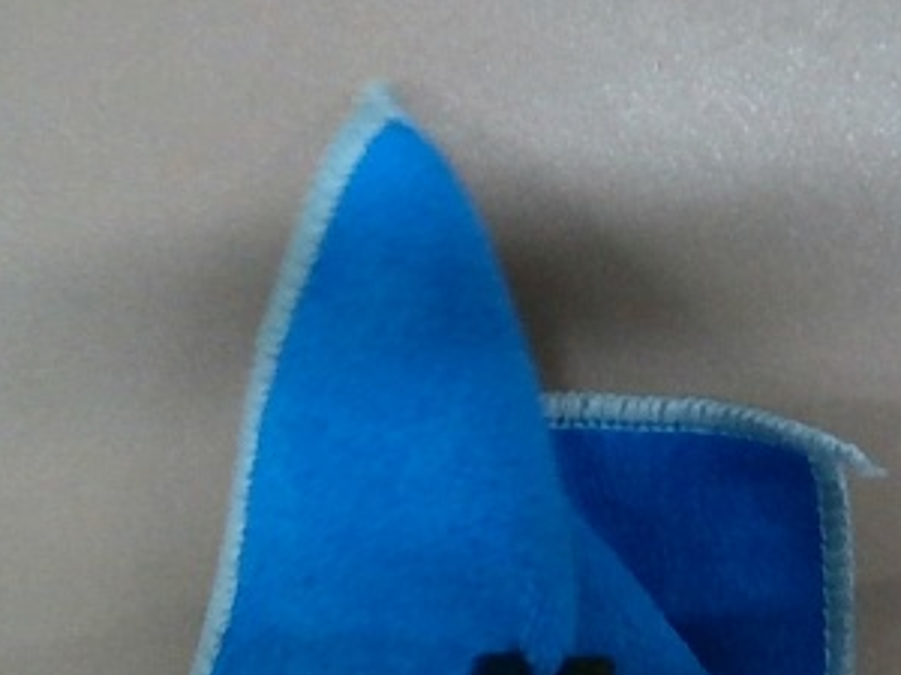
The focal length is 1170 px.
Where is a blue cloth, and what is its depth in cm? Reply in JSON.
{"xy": [430, 514], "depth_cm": 18.3}
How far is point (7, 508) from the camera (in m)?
0.23
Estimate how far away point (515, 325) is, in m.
0.20
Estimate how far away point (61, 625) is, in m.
0.23
